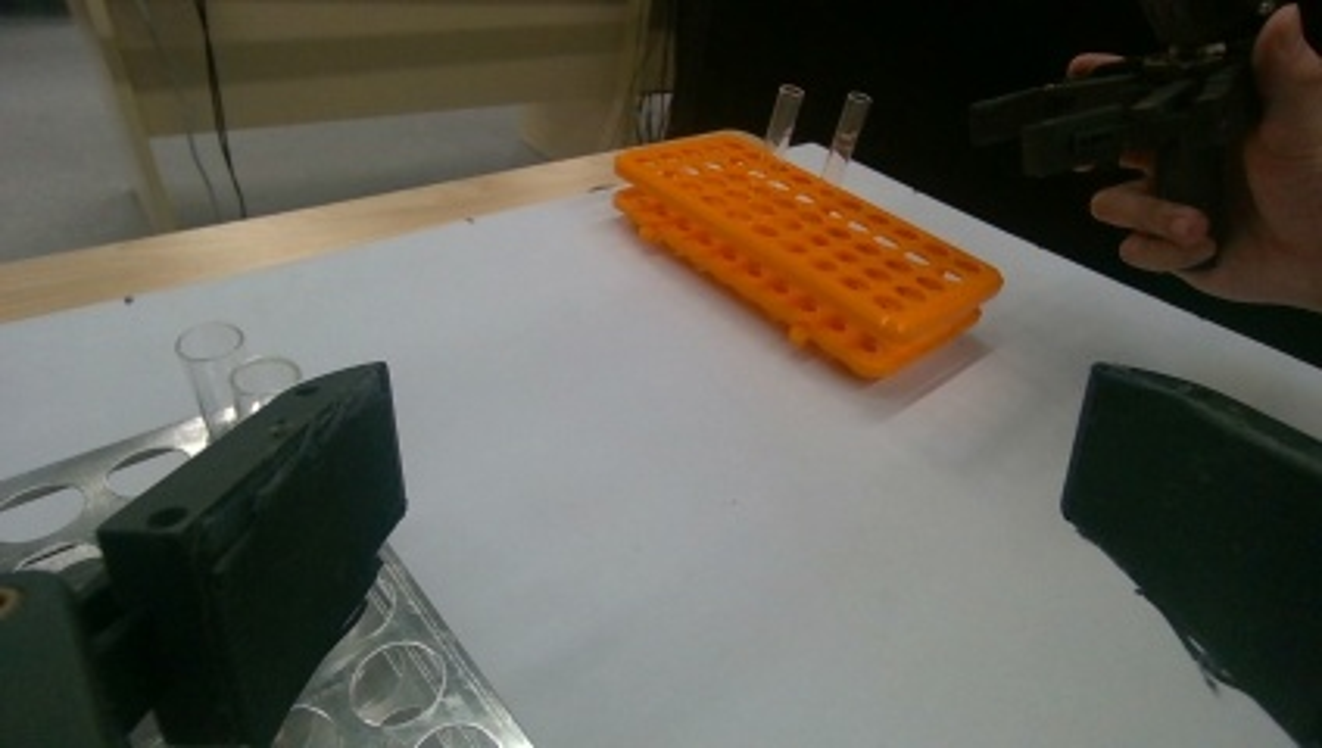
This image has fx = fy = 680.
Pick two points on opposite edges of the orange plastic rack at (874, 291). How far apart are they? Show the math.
True span ~ 24.9 cm
Edge pixels: (618, 157), (953, 337)
Span in the image = sqrt((953 - 618)**2 + (337 - 157)**2) = 380 px
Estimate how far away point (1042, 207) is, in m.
1.080
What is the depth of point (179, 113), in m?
1.275
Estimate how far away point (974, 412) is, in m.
0.377
